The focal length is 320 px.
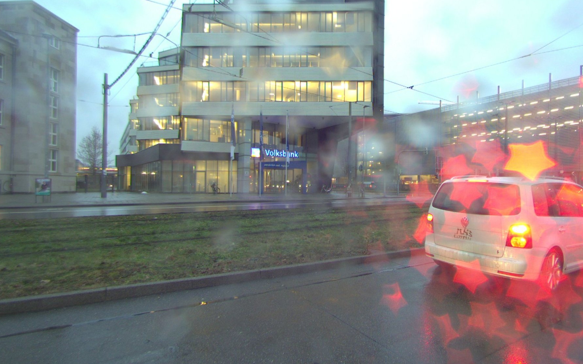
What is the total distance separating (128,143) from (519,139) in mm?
91602

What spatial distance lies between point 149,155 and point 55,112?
12162mm

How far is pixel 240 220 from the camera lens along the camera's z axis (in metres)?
10.9

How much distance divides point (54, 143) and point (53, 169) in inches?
89.2

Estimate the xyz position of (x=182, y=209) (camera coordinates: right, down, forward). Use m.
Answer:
(-4.75, 1.15, 14.04)

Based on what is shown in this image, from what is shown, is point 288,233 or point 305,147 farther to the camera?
point 305,147

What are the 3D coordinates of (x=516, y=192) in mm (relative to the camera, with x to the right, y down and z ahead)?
(3080, 137, 4317)

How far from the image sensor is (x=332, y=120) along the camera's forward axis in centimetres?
3859

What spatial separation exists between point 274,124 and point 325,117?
6.97 meters

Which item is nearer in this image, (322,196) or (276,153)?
(322,196)

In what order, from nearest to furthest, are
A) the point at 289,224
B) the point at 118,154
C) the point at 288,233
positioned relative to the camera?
the point at 288,233 → the point at 289,224 → the point at 118,154

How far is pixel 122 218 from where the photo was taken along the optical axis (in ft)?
37.6

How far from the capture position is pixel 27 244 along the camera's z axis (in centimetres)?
665

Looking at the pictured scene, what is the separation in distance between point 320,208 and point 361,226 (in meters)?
6.92

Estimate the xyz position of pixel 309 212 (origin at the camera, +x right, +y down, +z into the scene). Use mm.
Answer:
(791, 1263, 13861)

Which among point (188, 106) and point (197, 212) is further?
point (188, 106)

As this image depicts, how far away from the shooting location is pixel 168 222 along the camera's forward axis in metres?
10.5

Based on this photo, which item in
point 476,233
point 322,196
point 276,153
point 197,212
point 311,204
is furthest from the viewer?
point 276,153

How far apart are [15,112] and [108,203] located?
18045mm

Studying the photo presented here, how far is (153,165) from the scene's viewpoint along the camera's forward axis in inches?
1596

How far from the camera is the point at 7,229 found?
872 cm

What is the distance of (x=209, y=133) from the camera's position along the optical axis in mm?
40593

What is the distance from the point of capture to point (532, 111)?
71.3 meters
